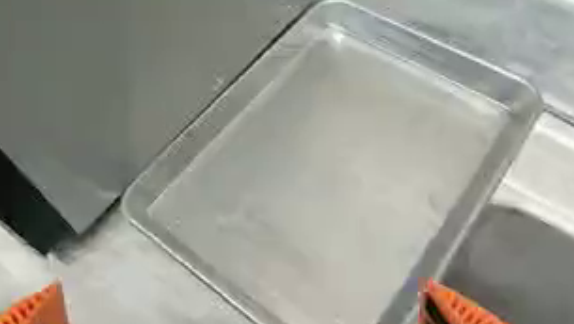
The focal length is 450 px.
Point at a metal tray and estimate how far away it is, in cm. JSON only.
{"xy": [332, 179], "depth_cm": 39.3}
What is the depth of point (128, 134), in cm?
32.7
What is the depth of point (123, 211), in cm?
35.8
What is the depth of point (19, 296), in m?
0.356
